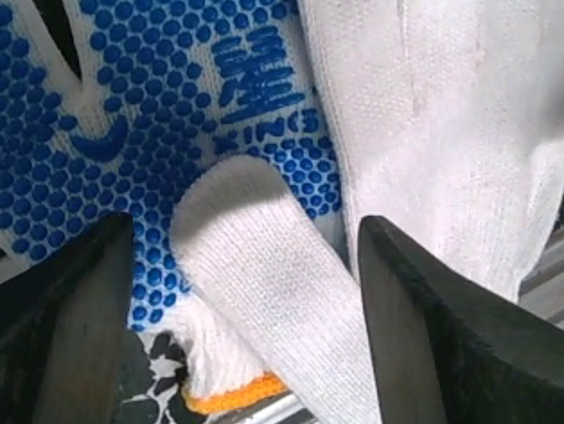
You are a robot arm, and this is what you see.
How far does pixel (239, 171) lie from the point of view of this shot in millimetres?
151 millimetres
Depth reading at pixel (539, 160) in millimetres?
225 millimetres
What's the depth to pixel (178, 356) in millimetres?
191 millimetres
